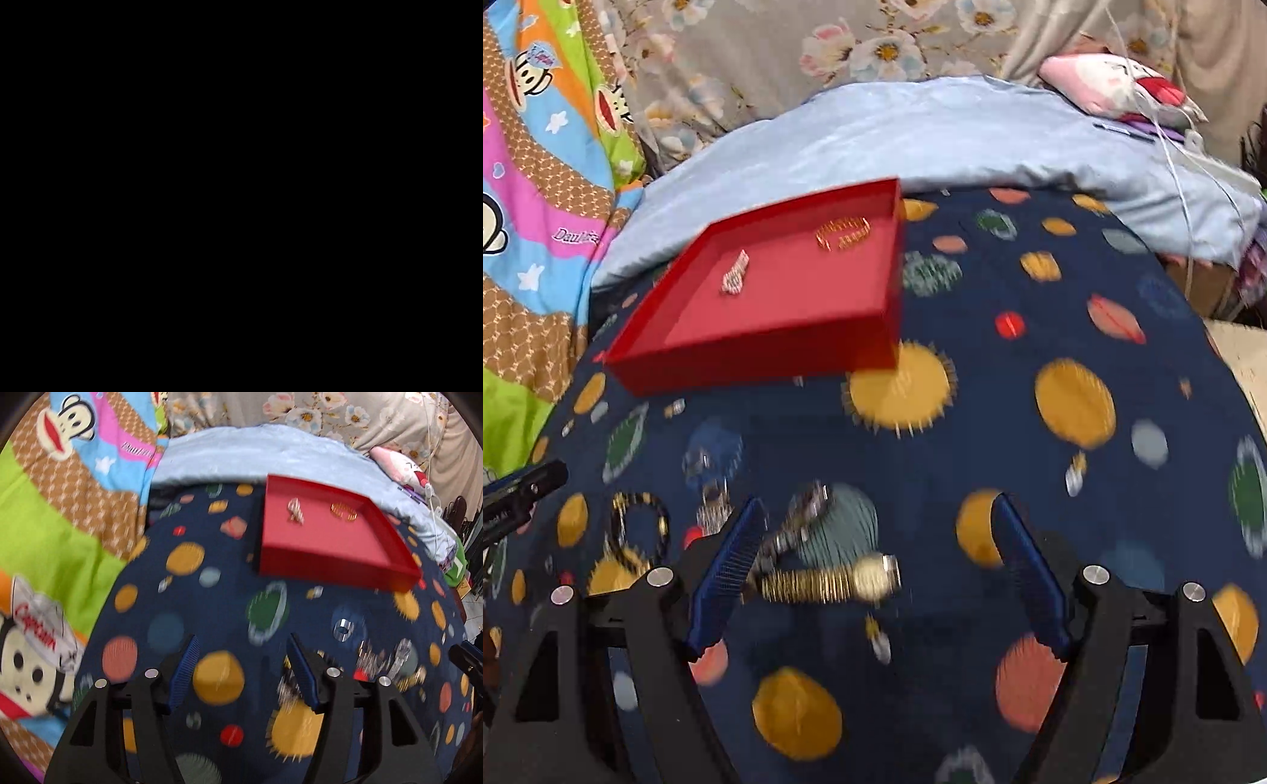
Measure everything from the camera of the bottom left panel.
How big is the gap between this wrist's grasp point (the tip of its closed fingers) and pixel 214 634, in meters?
0.06

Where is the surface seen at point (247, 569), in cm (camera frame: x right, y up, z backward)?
(0.7, 2.3, -22.8)

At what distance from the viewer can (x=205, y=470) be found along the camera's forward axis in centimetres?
35.6

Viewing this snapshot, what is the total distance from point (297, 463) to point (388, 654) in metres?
0.52

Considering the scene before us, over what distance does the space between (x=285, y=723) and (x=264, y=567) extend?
16.4 centimetres

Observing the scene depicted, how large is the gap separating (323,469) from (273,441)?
39.5 cm

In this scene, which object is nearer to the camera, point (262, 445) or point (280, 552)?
point (280, 552)

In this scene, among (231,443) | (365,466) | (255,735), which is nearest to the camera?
(255,735)

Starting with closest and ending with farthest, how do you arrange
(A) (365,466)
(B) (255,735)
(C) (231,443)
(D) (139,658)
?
(B) (255,735), (D) (139,658), (C) (231,443), (A) (365,466)

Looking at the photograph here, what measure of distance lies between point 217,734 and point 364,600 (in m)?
0.23

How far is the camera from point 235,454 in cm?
44.4

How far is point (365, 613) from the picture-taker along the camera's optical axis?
0.19 m

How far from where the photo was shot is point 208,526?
0.28 metres

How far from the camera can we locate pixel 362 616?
19.0 cm

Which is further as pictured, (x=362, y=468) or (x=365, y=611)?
(x=362, y=468)

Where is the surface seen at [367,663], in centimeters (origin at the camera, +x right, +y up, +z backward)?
(13.8, -8.2, -15.7)

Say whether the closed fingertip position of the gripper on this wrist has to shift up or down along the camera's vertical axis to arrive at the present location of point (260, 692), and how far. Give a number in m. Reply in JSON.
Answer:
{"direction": "down", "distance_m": 0.057}

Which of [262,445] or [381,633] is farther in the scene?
[262,445]

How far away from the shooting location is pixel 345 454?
0.70 m

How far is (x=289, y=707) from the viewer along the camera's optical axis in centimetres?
13.6

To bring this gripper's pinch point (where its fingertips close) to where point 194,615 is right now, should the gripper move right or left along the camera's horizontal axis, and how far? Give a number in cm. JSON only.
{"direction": "left", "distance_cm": 4.9}

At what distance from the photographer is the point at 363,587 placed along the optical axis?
0.690ft

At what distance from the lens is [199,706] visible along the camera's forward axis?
0.14 m

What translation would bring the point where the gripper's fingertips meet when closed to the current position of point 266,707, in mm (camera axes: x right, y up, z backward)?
(22, -69, -6)

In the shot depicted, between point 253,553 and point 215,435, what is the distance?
0.83 m

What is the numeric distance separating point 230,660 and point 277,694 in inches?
2.14

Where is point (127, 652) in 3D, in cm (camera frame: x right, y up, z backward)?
(-12.0, -6.7, -15.8)
